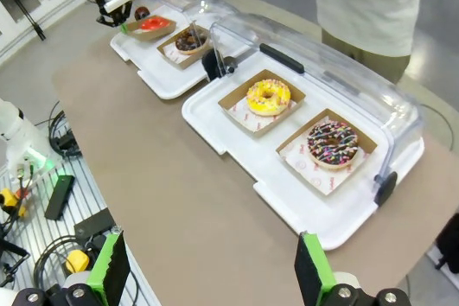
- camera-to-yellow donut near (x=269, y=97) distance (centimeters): 64.5
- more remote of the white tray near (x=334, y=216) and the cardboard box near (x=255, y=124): cardboard box
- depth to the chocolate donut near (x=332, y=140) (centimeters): 52.2
